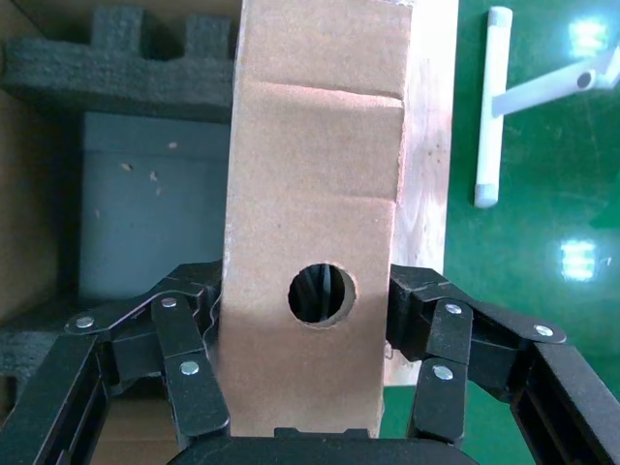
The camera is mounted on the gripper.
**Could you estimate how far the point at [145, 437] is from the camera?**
37 centimetres

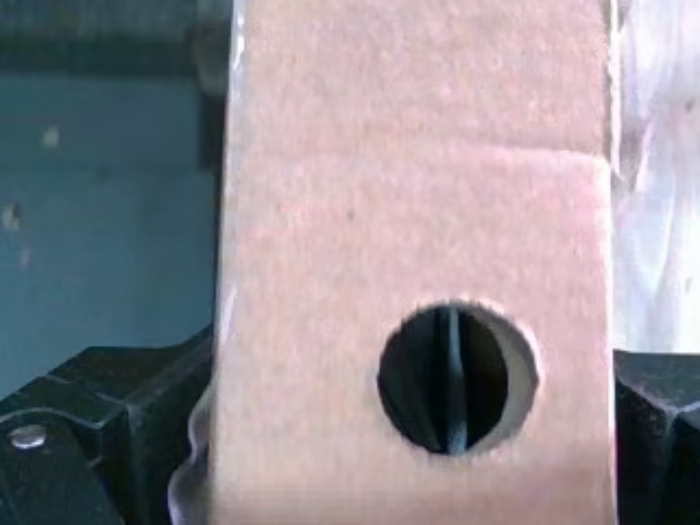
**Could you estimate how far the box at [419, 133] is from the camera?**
12 centimetres

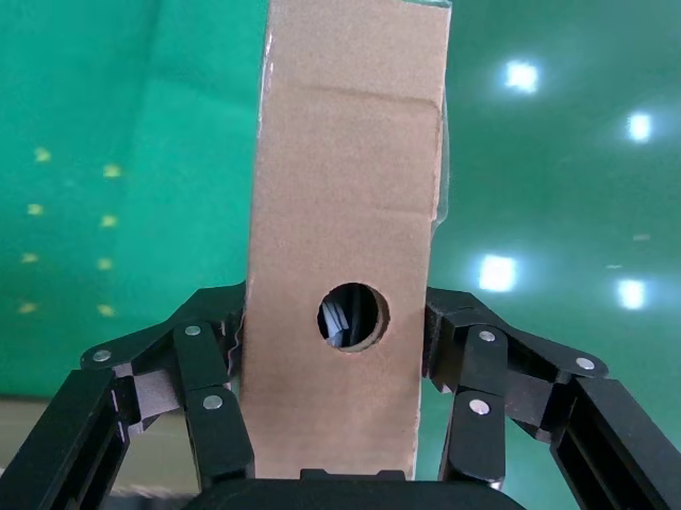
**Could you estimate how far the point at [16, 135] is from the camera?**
45 centimetres

